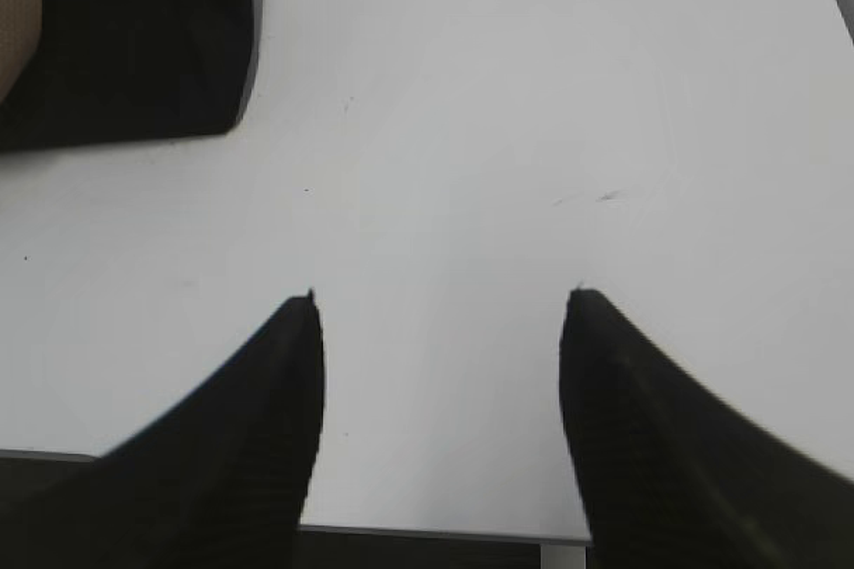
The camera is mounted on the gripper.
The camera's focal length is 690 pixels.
The bag near x=128, y=21: lateral and vertical shift needed to align the TCP?
[A] 0.158 meters left; 0.012 meters up
[B] 0.158 meters right; 0.012 meters up

A

Does the TCP fall short of the bag near x=128, y=21 after 0.1 meters along its heading?
[A] Yes
[B] No

A

